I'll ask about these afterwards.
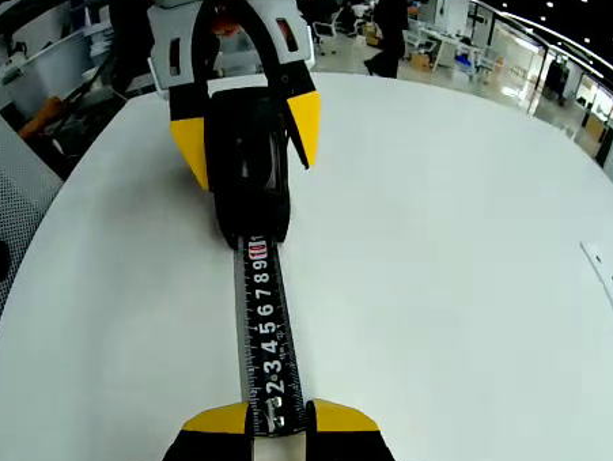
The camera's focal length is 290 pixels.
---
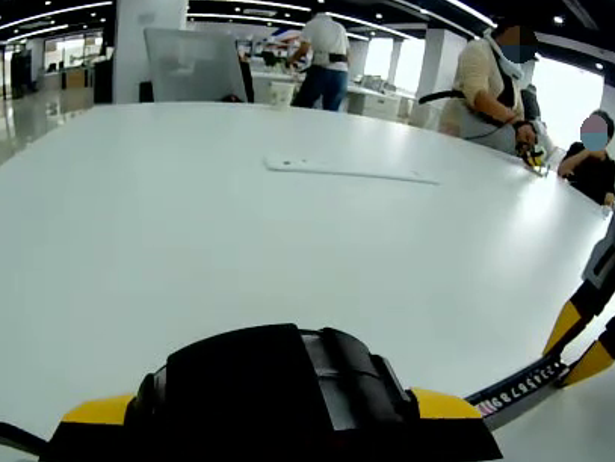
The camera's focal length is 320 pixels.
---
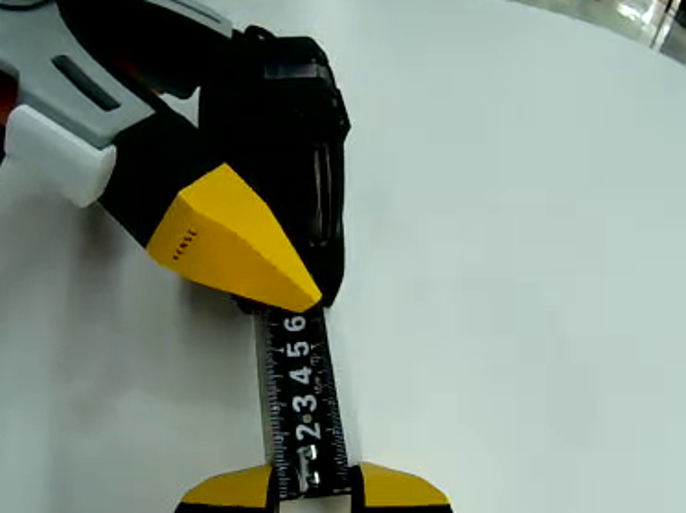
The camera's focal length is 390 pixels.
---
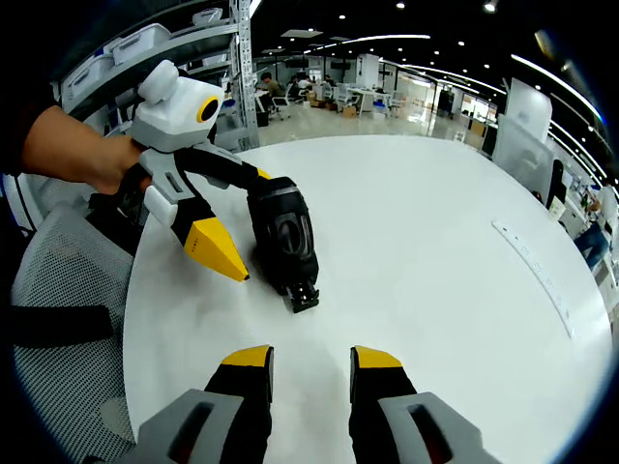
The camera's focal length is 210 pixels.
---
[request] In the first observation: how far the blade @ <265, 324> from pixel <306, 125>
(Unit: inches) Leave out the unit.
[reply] 5.1
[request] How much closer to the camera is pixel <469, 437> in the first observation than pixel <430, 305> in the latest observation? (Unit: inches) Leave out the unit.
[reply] 2.8
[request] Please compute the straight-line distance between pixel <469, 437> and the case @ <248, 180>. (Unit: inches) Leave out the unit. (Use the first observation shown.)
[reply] 7.7
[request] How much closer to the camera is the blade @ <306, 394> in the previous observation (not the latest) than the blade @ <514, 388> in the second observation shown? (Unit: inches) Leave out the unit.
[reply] 2.2
